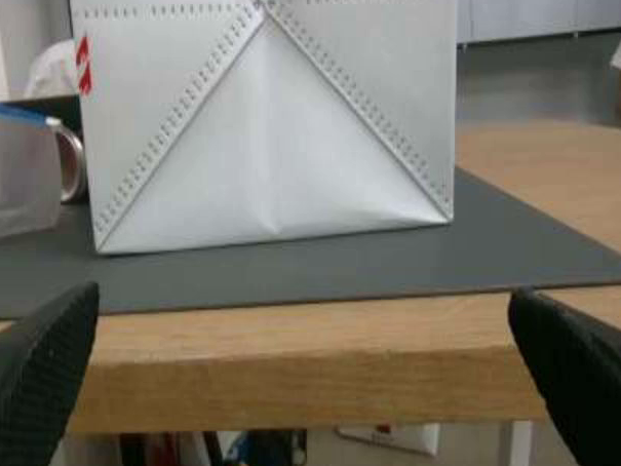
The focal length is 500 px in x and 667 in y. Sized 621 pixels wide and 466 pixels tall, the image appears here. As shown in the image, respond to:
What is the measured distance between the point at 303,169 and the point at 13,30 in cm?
76.5

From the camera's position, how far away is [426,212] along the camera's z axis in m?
0.288

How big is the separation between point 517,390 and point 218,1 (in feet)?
0.643

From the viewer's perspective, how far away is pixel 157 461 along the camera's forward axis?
1.257 m

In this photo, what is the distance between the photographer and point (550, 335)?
0.358ft

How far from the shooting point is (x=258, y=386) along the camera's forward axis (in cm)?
16.9

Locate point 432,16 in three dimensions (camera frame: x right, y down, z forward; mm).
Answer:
(62, -84, 273)

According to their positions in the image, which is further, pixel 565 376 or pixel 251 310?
pixel 251 310

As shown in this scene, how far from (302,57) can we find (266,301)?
11.0 cm

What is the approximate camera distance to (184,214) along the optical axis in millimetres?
275

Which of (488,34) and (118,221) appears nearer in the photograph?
(118,221)

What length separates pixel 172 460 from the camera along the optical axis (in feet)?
4.080

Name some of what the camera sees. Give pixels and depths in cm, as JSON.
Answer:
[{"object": "bag", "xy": [268, 81], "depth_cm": 27.0}]

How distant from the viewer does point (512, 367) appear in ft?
0.547

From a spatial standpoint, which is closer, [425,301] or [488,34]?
[425,301]

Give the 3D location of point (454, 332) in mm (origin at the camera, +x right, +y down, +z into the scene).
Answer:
(50, 26, 180)

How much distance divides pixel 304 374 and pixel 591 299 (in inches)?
4.42

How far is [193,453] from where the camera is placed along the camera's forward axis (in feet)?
3.870
